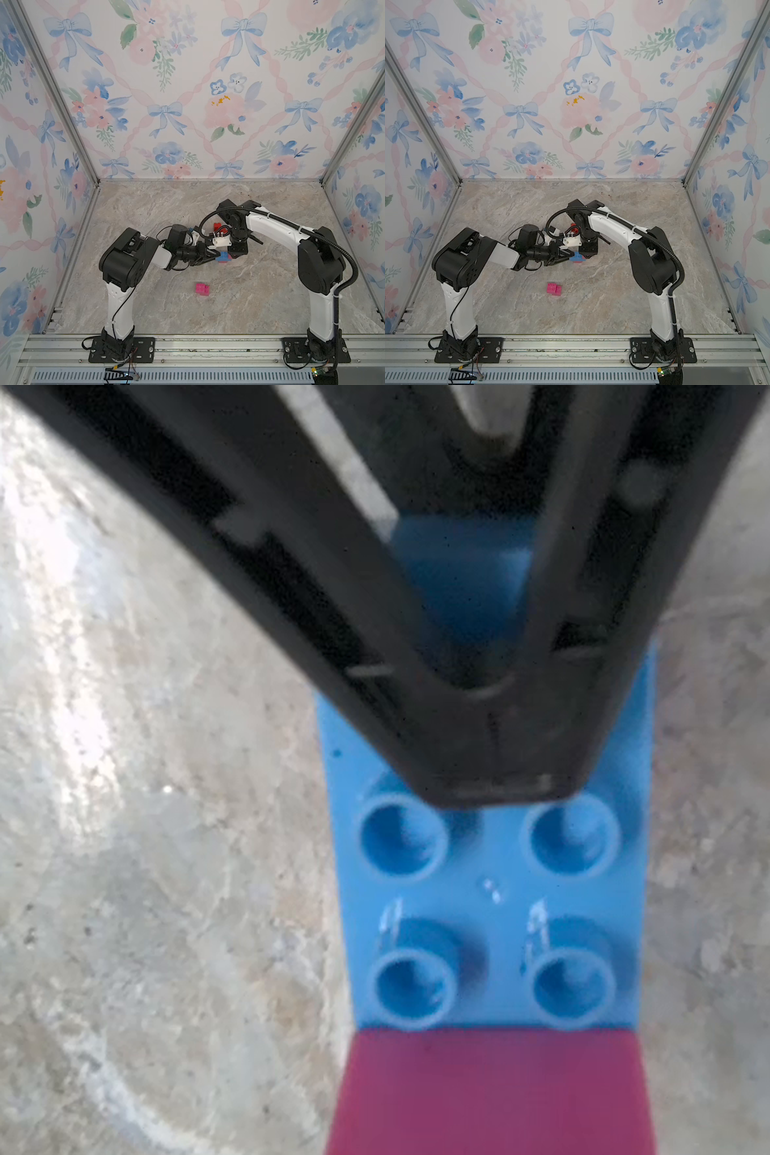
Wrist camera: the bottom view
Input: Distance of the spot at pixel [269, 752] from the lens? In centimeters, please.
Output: ~13.0 cm.
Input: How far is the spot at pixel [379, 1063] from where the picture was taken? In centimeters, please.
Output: ~9.4 cm.
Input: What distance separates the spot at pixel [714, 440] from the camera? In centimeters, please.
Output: ~4.7 cm.
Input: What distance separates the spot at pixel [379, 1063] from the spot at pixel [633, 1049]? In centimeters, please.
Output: ~2.7 cm.
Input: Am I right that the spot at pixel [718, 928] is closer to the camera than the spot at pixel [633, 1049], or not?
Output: No.
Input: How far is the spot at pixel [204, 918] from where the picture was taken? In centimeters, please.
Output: ~14.3 cm.
